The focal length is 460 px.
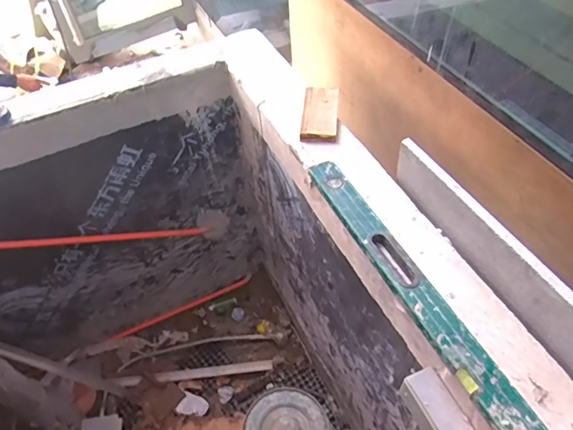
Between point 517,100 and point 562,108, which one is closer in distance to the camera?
point 562,108

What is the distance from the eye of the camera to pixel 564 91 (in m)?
0.682

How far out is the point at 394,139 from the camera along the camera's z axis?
4.514 ft

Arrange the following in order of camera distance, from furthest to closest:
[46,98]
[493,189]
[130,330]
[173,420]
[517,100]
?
[130,330], [173,420], [46,98], [493,189], [517,100]

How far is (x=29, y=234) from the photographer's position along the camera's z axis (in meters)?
1.441

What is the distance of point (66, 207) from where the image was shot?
1426 millimetres

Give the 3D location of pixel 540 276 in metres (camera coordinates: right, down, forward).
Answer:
(0.382, 0.093, 0.692)

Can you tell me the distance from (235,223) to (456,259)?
1.165 meters

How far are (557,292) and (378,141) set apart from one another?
88.7cm

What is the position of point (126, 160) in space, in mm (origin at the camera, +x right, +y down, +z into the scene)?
(-489, -167, 1404)

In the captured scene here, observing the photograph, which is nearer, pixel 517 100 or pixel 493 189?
pixel 517 100

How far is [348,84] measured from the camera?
1.489 meters

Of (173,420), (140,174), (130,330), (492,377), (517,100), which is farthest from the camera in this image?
(130,330)

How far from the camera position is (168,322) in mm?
2083

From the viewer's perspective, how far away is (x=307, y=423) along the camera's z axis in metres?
1.377

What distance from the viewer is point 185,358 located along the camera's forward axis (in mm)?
1955

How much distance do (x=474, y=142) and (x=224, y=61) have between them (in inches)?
27.78

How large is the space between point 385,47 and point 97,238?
110.9cm

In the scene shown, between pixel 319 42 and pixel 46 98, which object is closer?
pixel 46 98

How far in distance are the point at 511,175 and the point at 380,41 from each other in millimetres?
506

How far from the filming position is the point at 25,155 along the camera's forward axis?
1.237m

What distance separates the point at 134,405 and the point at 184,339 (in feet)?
1.079

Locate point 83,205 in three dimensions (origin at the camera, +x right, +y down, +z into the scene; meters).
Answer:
(-0.634, -0.029, 1.441)
